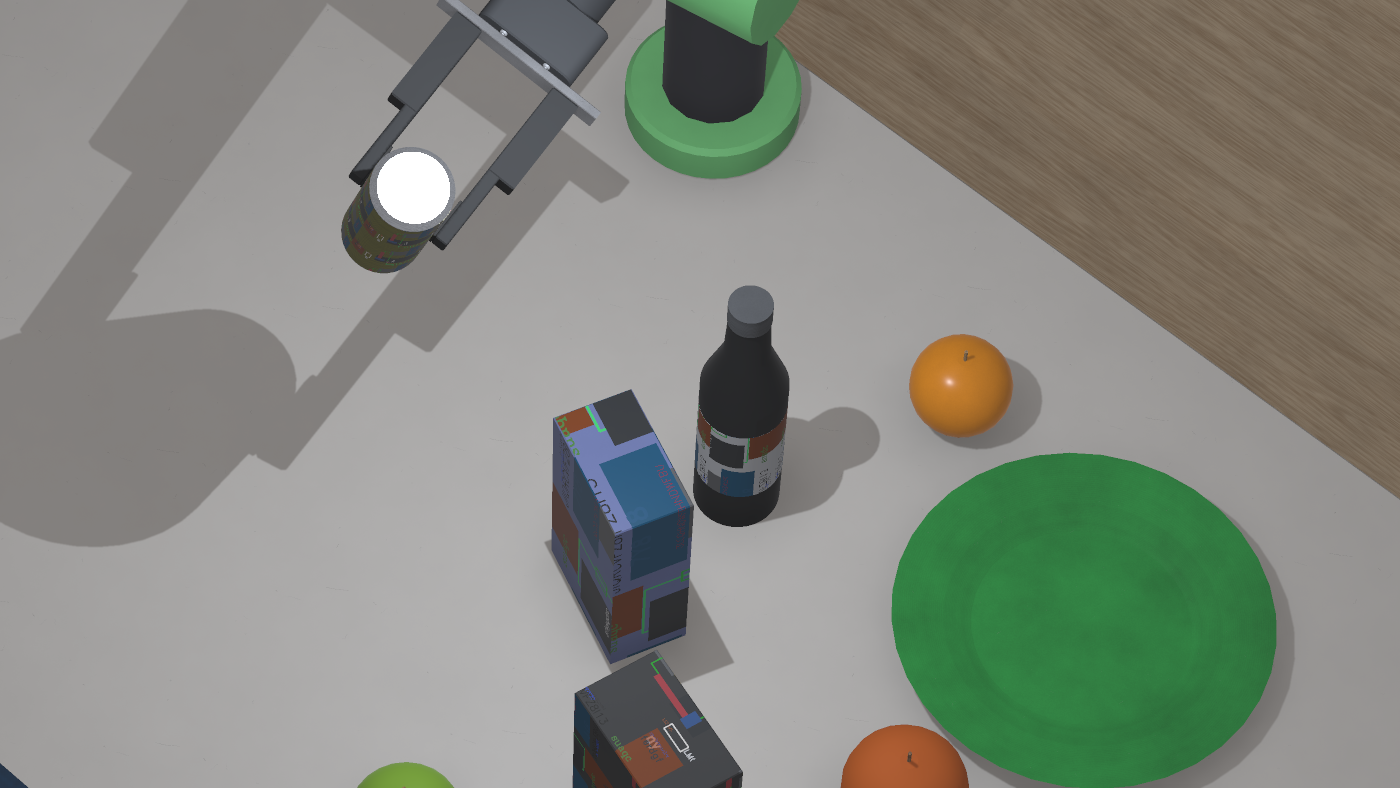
deeper object, the can seen at <398, 209> vs the spot at <785, 30>:
The spot at <785, 30>.
the box seen at <621, 525> distance from lens:
9.5 ft.
the plate seen at <1084, 620> z-depth:
10.0 ft.
the spot at <785, 30> / the bottle seen at <742, 417> distance:
4.3 ft.
straight-line distance the can seen at <398, 209> to the plate seen at <1084, 620>:
2.0 ft.
